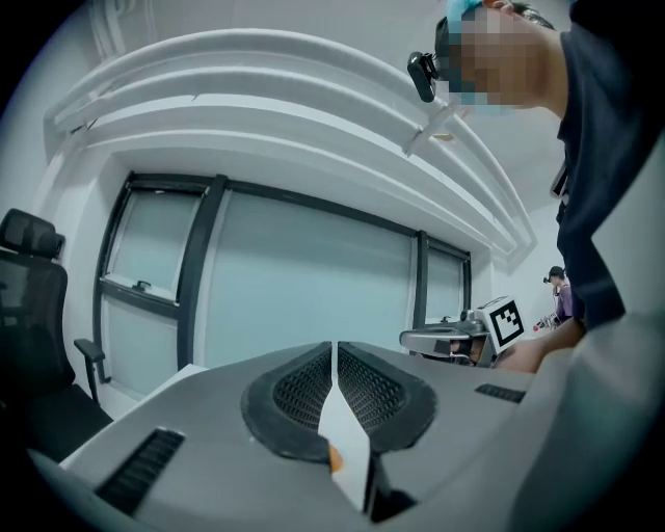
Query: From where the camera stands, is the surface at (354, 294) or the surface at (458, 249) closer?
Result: surface at (354, 294)
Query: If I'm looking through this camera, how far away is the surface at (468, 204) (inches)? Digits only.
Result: 44.5
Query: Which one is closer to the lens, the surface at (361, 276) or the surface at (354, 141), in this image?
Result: surface at (354, 141)
